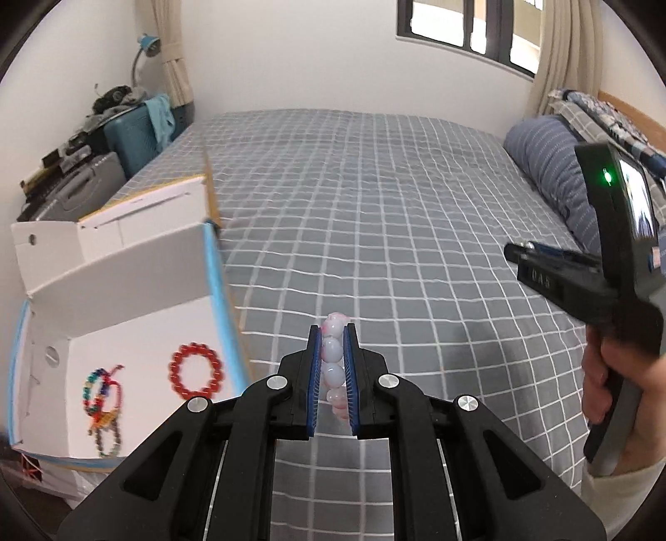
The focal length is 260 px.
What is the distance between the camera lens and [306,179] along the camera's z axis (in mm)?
623

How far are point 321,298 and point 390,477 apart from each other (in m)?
0.242

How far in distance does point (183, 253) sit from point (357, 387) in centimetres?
28.4

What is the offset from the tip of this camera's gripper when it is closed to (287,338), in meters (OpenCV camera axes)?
(-0.054, 0.043, 0.169)

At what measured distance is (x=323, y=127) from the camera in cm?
86.8

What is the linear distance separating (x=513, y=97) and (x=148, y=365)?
5.137 feet

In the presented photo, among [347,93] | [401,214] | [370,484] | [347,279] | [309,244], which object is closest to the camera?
[370,484]

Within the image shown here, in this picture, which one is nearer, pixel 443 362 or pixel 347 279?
pixel 443 362

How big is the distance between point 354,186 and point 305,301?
36.6 cm

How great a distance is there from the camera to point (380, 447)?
0.217 meters

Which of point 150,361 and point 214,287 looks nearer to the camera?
point 214,287

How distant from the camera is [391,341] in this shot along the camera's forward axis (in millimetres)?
300

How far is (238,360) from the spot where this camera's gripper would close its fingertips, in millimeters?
80

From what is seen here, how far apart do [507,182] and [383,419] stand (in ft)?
3.086

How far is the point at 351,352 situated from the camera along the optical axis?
97 millimetres

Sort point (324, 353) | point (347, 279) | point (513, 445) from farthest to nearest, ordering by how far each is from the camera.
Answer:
point (347, 279)
point (324, 353)
point (513, 445)

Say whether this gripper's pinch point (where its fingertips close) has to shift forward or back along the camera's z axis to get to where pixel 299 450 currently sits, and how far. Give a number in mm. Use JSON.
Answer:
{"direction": "forward", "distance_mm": 82}

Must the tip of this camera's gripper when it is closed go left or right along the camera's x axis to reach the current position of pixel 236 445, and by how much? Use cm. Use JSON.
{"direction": "left", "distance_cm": 2.2}

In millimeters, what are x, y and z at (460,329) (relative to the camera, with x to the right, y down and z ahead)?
(175, 75, 310)

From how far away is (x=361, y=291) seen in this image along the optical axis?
0.358m

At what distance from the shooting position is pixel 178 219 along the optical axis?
442 millimetres

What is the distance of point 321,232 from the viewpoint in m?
0.454

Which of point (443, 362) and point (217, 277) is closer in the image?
point (217, 277)

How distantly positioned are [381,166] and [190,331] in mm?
643

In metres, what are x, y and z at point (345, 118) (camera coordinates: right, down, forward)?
(0.057, -0.644, 0.925)

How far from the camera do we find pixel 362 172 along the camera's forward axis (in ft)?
2.140

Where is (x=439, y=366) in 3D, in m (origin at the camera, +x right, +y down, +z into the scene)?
(0.130, 0.112, 0.275)
